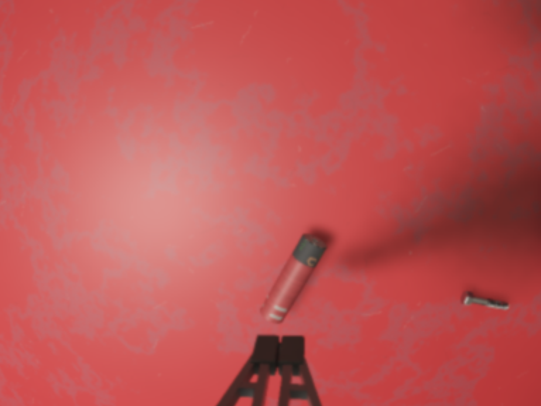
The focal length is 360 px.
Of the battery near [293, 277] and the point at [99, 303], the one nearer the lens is the battery near [293, 277].
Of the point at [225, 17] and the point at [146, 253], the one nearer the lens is the point at [225, 17].
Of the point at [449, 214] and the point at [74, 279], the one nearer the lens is the point at [449, 214].
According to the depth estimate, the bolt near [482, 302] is 0.176 m from the camera.
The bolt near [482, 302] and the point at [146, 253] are 0.198 m apart.
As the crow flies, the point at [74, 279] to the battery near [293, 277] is 0.146 m.
